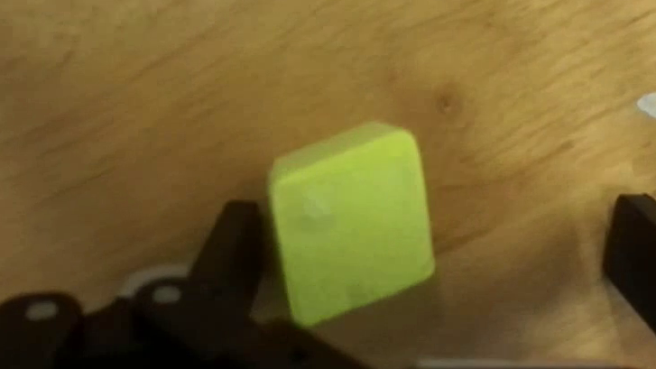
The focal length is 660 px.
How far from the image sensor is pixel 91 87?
0.158m

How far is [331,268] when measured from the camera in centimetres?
15.2

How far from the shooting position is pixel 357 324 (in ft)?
0.560

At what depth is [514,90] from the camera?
0.545ft

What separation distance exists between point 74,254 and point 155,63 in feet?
0.168

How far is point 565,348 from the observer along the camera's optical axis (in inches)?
6.98

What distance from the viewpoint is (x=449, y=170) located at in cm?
16.8

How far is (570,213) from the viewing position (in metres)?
0.172

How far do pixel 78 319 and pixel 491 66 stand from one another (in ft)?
0.370

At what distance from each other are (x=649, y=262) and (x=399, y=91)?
6.8cm

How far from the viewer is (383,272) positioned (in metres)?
0.154

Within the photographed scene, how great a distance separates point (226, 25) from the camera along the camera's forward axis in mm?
158

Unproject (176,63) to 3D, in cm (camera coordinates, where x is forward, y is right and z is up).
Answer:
(15.9, -3.7, 2.9)

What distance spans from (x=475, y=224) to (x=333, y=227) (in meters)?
0.041

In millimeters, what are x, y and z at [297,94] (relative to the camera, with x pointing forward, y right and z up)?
(162, -8, 22)

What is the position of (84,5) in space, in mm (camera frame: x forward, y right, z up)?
(155, -58, 42)

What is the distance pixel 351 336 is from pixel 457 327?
0.028 metres

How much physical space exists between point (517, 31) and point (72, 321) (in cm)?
12.2
